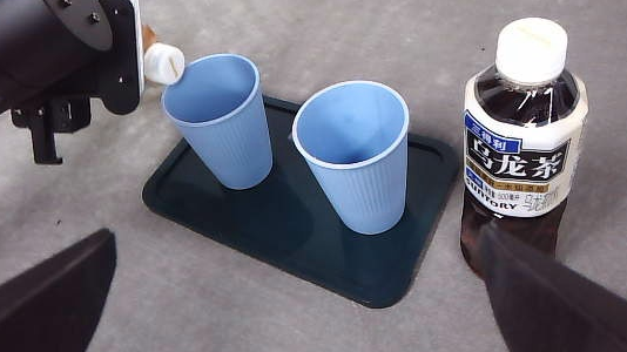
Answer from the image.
I want to know the distance between the gripper fingertips and the tray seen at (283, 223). Answer in cm. Digits only.
=> 33.2
Should the TCP slide left or right to align with the bottle seen at (526, 106)?
=> right
Would a 11 centimetres advance of the TCP along its approach vector fall short of the bottle seen at (526, 106)? True or false?
=> True
